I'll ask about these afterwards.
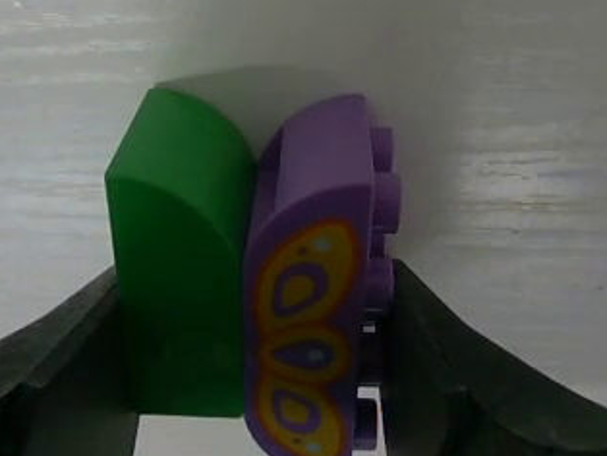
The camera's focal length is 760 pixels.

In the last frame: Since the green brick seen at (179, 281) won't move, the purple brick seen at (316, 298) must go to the left in the image to meet it.
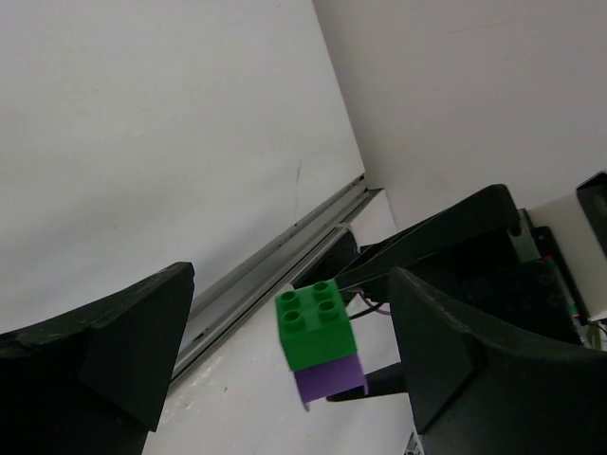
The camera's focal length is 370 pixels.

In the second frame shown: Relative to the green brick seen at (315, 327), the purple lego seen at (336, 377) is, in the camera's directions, 1.0 centimetres right, 2.6 centimetres down and 1.2 centimetres forward.
